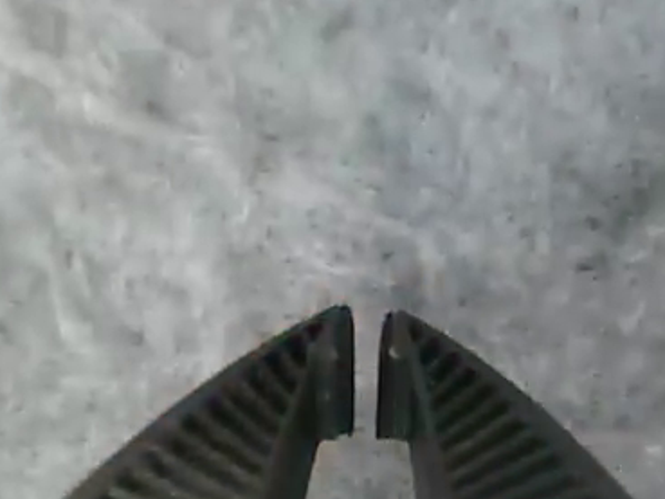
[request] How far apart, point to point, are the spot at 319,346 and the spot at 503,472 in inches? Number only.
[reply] 1.3
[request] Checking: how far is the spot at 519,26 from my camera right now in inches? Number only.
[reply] 5.1
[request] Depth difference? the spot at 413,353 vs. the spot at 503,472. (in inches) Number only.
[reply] 0.9
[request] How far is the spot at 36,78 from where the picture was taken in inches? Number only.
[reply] 5.0
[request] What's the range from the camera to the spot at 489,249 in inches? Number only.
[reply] 5.2
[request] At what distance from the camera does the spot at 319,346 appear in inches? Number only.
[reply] 4.6
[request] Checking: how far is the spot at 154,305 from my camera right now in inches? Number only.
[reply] 5.2
